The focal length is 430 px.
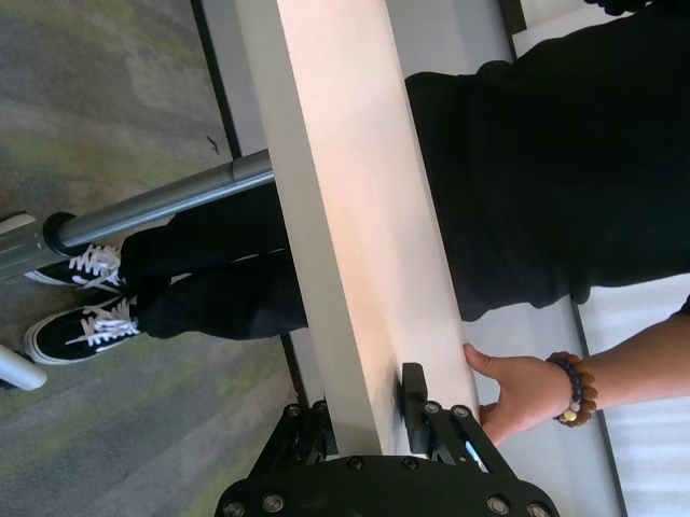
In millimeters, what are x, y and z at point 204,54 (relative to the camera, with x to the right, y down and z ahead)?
(-515, -757, 1545)

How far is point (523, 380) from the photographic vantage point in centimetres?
41.9

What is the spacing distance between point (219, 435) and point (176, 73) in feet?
3.723

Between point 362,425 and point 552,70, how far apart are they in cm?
49.5

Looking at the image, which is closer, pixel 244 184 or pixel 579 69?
pixel 244 184

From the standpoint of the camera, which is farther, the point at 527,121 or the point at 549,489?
the point at 549,489

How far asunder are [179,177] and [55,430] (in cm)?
74.8

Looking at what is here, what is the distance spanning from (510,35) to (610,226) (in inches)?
38.45

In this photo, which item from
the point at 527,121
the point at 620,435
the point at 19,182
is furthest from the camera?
the point at 620,435

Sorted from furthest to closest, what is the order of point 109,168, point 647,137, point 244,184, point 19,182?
point 109,168 > point 19,182 > point 647,137 > point 244,184

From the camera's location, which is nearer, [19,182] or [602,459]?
[19,182]

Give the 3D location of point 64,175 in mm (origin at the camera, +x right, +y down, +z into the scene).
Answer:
(-623, -191, 934)

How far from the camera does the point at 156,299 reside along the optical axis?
0.856 metres

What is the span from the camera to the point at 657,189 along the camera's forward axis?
1.408ft

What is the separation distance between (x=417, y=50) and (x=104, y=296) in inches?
44.06

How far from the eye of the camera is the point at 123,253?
881 mm

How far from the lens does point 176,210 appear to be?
1.305ft

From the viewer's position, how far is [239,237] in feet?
2.484

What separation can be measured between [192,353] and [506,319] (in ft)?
3.110

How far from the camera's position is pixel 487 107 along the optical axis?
0.510 meters

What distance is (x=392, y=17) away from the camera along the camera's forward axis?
1.323 metres

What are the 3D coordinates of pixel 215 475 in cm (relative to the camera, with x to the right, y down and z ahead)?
(-35.1, 58.0, 113.9)

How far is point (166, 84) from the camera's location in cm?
131.9
